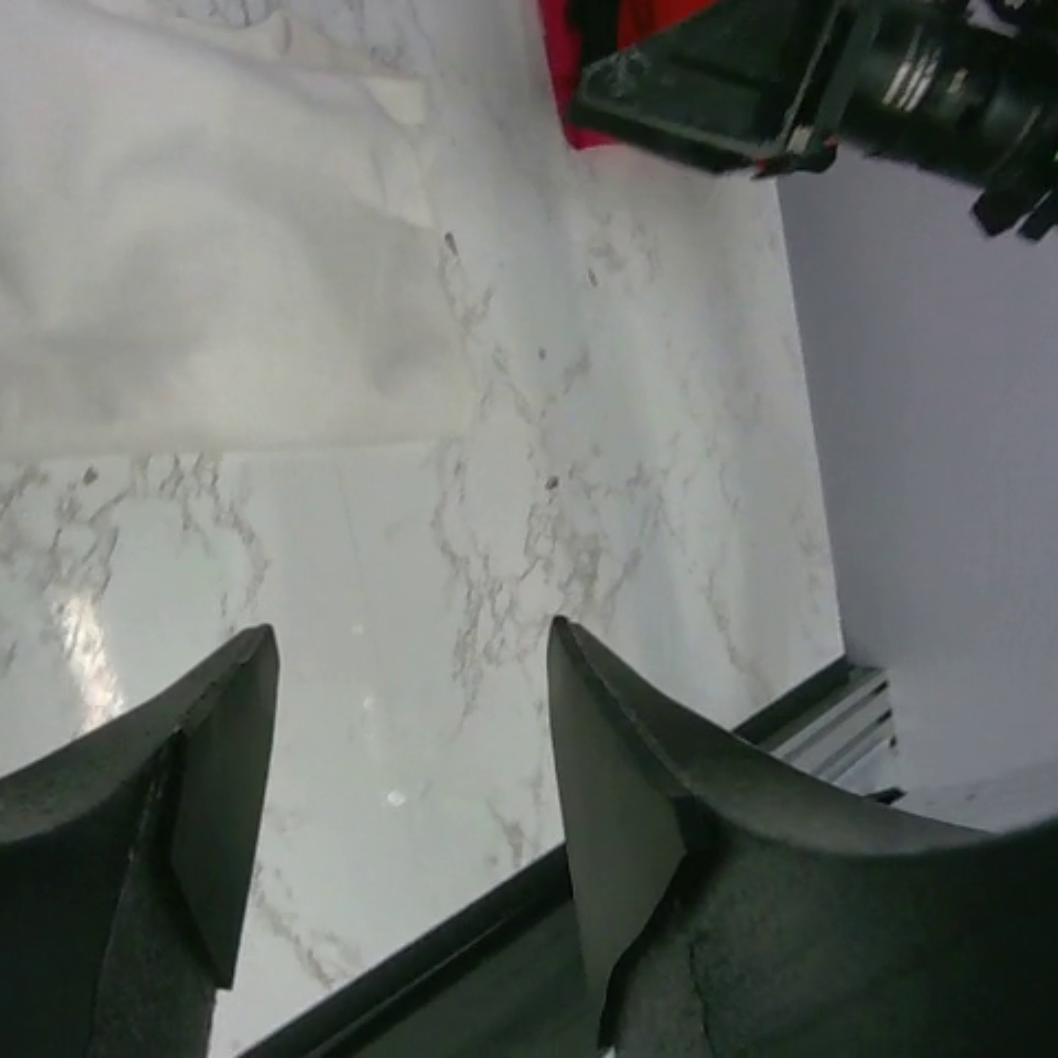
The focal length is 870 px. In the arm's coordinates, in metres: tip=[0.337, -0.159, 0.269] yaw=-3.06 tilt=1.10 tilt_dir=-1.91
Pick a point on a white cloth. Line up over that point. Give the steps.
White cloth: pixel (157, 225)
Spot straight below the gripper: (12, 613)
Offset right in the picture ≈ 0.046 m
Offset up in the picture ≈ 0.167 m
Picture right, in the arm's axes = (cos(yaw), sin(yaw)) = (cos(-3.06), sin(-3.06)) = (-0.997, -0.082)
Picture up, in the arm's axes = (-sin(yaw), cos(yaw)) = (0.082, -0.997)
Move = offset right × picture right + offset up × picture up = 0.046 × (-0.997, -0.082) + 0.167 × (0.082, -0.997) = (-0.032, -0.170) m
Goal = tip + move = (0.337, -0.159) + (-0.032, -0.170) = (0.305, -0.329) m
Distance to move = √((-0.032)² + (-0.170)²) = 0.173 m
Already lined up (within 0.02 m)? 0.173 ≥ 0.02, so no
